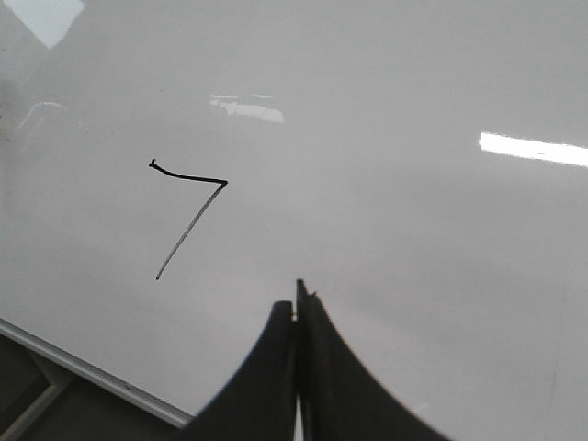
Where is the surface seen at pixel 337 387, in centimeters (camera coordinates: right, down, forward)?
(0.8, 2.9, 7.4)

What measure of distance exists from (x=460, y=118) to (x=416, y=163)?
0.042 m

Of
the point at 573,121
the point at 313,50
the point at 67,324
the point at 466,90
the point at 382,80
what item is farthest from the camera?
the point at 67,324

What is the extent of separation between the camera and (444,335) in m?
0.330

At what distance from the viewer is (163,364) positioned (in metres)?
0.450

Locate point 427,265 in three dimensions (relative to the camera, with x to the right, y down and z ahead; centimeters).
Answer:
(10.0, 4.1, 33.2)

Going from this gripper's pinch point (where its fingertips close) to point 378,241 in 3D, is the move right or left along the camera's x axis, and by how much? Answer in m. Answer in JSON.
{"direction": "right", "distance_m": 0.064}

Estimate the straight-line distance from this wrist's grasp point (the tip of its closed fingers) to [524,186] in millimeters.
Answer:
243

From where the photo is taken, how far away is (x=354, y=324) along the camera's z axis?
361 mm

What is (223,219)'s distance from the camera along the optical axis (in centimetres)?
40.9

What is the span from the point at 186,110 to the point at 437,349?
0.963 feet

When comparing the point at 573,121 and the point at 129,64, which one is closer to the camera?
the point at 573,121

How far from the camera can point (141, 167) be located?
0.446 m

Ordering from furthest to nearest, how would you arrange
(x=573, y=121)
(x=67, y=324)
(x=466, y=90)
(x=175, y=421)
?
1. (x=67, y=324)
2. (x=175, y=421)
3. (x=466, y=90)
4. (x=573, y=121)

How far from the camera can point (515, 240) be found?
30.5 cm

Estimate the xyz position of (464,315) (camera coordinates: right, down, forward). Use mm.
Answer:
(123, 75, 323)

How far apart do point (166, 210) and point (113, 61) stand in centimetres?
15.8

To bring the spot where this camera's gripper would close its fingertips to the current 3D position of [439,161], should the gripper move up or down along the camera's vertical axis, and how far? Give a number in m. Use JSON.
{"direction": "up", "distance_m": 0.067}

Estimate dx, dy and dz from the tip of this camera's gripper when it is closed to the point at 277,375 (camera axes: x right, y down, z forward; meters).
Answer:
(-0.005, -0.003, -0.037)

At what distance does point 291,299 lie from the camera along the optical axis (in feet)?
1.259

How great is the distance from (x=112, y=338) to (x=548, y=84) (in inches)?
17.82

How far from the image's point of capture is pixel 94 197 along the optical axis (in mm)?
476

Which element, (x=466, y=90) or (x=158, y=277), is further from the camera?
(x=158, y=277)

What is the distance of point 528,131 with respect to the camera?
29.8cm

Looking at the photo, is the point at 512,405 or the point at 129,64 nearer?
the point at 512,405

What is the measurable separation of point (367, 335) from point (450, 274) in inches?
3.23

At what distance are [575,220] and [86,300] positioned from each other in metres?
0.458
